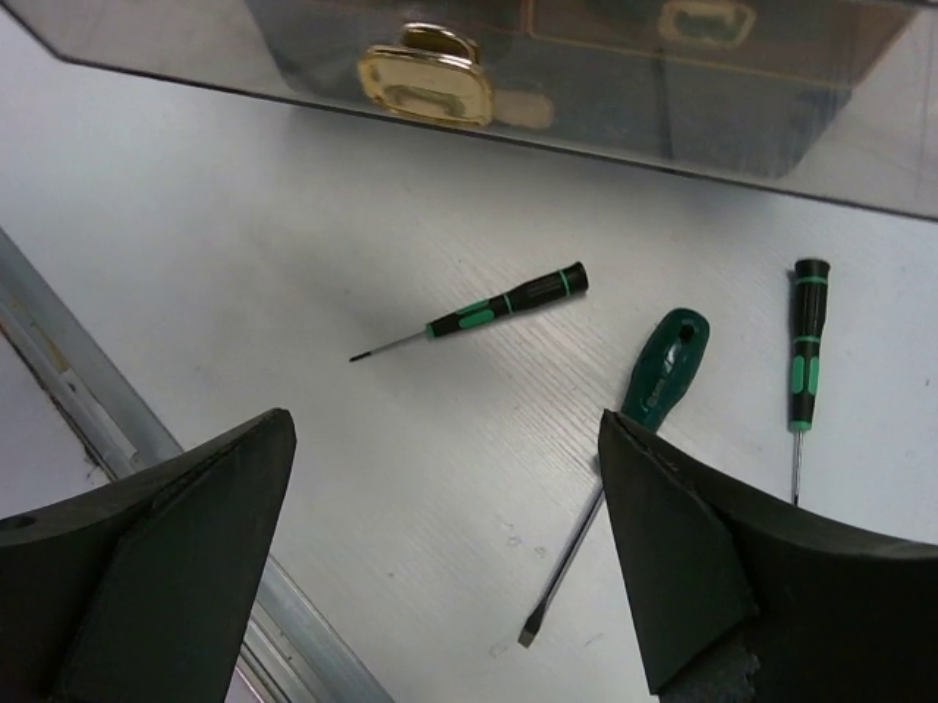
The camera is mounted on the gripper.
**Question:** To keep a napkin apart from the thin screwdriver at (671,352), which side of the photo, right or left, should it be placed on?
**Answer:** Left.

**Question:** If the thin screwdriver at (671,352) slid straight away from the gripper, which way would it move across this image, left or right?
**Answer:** Right.

